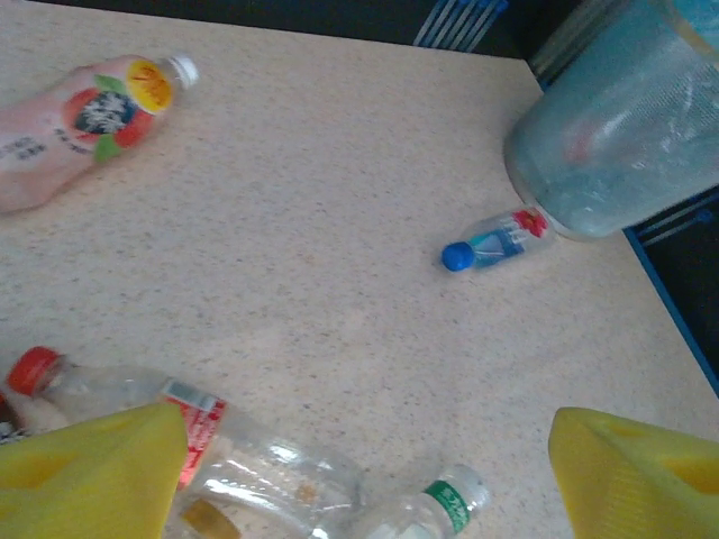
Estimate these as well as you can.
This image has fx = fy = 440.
**Quick one: pixel column 228, row 133 nearer the lens than pixel column 373, row 456? Yes or no?**
No.

**Quick one: pixel column 140, row 279 nearer the lens than pixel column 436, row 268? Yes or no?**
Yes.

**Quick one: pixel column 611, row 407 nearer the lens than pixel column 688, row 329? Yes or no?**
Yes.

**Work out how far pixel column 373, row 456 is from pixel column 436, row 268.**
213 millimeters.

